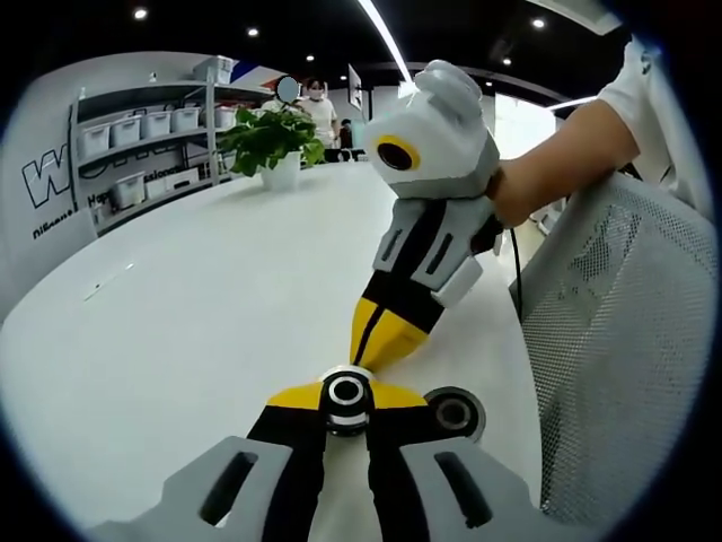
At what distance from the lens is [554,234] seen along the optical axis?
19.8 cm

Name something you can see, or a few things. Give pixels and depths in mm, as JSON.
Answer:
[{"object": "metal wheel", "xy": [345, 394], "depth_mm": 124}]

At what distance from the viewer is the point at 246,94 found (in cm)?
217.1

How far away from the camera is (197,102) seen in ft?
5.884

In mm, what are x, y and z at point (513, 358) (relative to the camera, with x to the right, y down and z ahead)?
(128, 68, 155)

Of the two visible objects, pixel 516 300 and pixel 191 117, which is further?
pixel 191 117

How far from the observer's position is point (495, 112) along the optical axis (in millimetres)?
3829

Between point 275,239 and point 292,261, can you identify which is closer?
point 292,261

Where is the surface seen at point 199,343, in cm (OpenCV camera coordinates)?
(-13.6, 5.9, 16.7)

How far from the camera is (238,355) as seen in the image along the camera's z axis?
0.162 meters

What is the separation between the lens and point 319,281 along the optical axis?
0.830ft

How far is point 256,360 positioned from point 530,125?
640.3 centimetres

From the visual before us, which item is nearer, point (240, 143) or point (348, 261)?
point (348, 261)

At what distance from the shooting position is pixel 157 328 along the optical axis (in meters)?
0.175

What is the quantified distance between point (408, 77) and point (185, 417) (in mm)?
5832

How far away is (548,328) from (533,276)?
7.3cm

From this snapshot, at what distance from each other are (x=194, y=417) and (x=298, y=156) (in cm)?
80.0

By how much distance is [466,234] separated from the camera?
0.122 m
